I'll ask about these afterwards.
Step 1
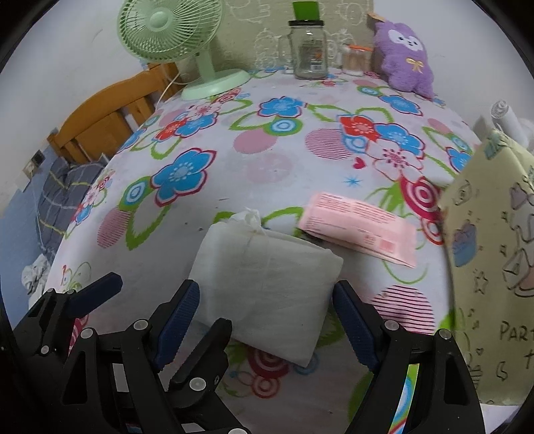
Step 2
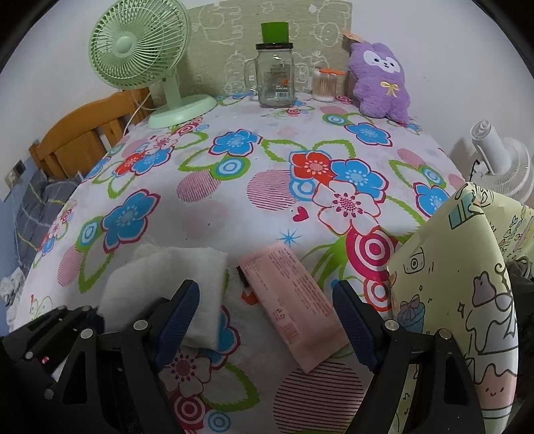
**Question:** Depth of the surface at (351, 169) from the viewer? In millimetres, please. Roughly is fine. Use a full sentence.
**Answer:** Relative to the camera, the surface at (351, 169) sits at a depth of 225 mm.

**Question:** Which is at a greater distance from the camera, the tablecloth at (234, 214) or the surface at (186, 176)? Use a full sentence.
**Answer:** Of the two, the tablecloth at (234, 214) and the surface at (186, 176), the farther is the surface at (186, 176).

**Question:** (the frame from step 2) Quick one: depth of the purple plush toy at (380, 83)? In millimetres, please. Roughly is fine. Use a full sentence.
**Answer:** The camera sees the purple plush toy at (380, 83) at a depth of 288 mm.

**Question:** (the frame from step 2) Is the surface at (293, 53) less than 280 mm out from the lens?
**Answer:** No.

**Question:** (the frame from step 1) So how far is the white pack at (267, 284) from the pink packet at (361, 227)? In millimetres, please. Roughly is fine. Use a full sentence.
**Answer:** The white pack at (267, 284) and the pink packet at (361, 227) are 77 mm apart.

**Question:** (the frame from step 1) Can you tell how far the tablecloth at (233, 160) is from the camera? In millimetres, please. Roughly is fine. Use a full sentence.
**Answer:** From the look of it, the tablecloth at (233, 160) is 214 mm from the camera.

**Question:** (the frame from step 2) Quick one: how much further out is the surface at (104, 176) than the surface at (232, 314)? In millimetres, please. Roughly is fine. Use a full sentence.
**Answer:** The surface at (104, 176) is farther from the camera than the surface at (232, 314) by 137 mm.

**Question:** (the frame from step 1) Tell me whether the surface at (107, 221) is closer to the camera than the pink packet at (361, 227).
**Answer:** No.

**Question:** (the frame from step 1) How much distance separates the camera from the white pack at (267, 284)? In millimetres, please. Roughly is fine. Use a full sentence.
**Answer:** The white pack at (267, 284) appears at a camera distance of 116 mm.

